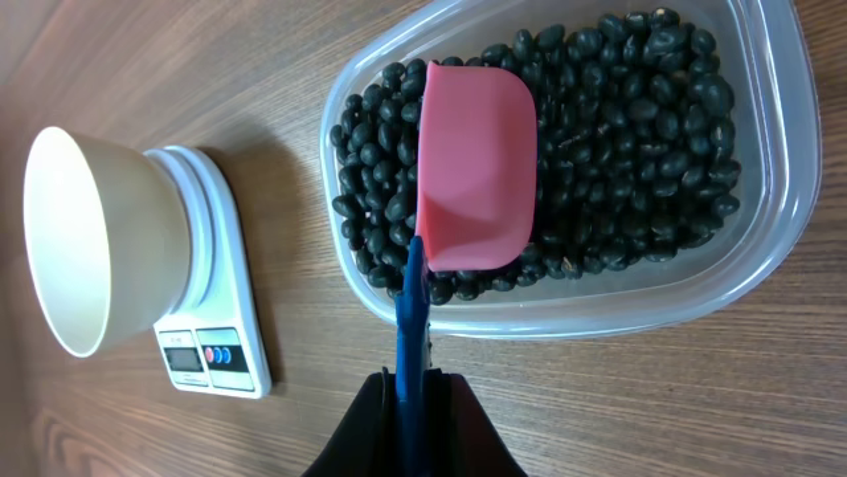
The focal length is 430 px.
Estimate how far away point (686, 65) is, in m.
0.143
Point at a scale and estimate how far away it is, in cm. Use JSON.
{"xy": [207, 330], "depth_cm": 36.0}
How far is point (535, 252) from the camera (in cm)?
16.7
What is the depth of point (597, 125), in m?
0.166
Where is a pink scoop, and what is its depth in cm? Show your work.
Location: (478, 141)
Edge pixels: (474, 269), (480, 68)
Size in pixels = sqrt((480 - 474)^2 + (269 - 68)^2) = 201 px
Actual size: about 6.4 cm
Distance = focal length * actual size / size in pixels = 430 * 6.4 / 201 = 13.7 cm
